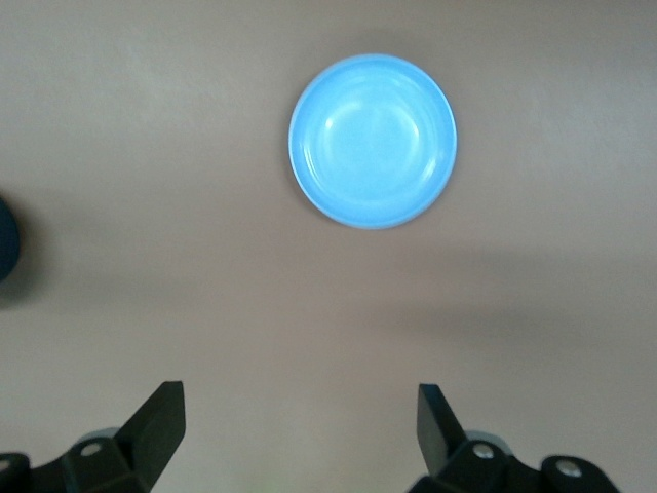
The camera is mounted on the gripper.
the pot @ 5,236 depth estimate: 0.516 m
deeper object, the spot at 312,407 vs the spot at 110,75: the spot at 312,407
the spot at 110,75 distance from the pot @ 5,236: 0.253 m
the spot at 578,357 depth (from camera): 0.544 m
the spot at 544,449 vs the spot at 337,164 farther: the spot at 544,449
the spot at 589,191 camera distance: 0.501 m
